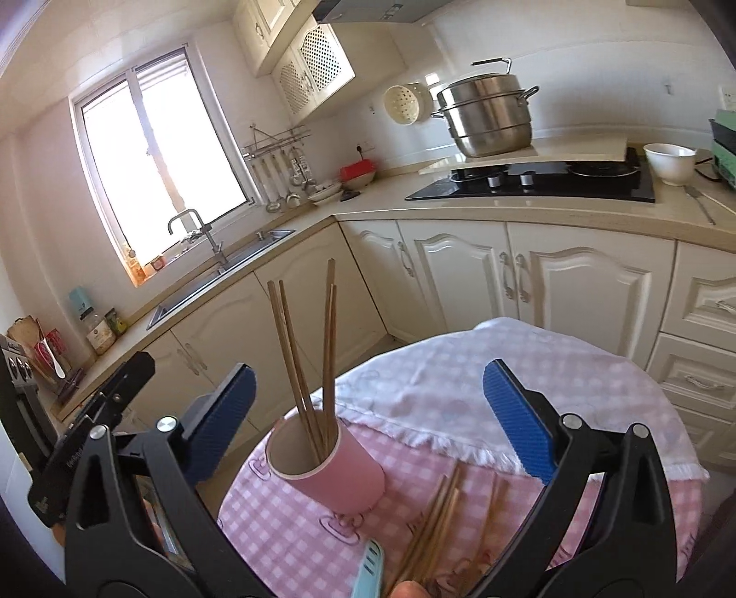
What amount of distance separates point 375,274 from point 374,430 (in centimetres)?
97.3

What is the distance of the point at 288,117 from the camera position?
5.014ft

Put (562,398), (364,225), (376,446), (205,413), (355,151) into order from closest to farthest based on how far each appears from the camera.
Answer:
(205,413)
(562,398)
(376,446)
(364,225)
(355,151)

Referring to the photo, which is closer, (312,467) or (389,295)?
(312,467)

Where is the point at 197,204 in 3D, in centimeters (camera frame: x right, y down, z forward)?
(-104.5, -47.5, 144.2)

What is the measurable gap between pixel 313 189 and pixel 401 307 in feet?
3.084

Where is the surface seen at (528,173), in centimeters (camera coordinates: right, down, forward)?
(39.1, -27.4, 58.9)

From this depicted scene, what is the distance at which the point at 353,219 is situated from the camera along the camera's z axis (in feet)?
3.699

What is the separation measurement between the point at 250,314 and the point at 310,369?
0.409 m

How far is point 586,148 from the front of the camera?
48.4 cm

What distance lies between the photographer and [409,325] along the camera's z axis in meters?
1.303

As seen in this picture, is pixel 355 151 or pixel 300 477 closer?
pixel 300 477

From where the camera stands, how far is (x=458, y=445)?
0.854ft

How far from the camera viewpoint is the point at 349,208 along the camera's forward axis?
1.199m

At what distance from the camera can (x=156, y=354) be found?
87.5cm

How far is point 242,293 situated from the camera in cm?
105.8

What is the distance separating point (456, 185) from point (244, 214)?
4.002 ft
